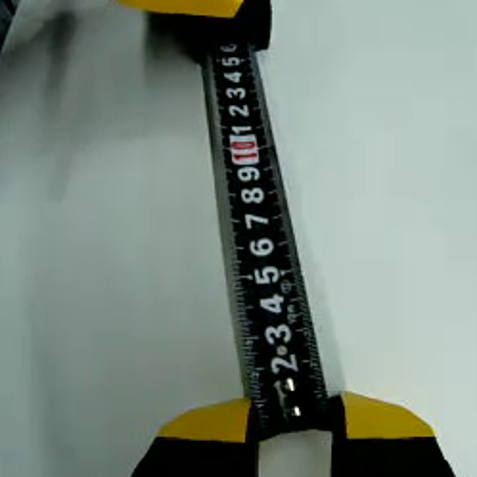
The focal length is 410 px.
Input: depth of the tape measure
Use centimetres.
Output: about 10.5 centimeters
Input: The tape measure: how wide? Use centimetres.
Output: about 2.1 centimeters
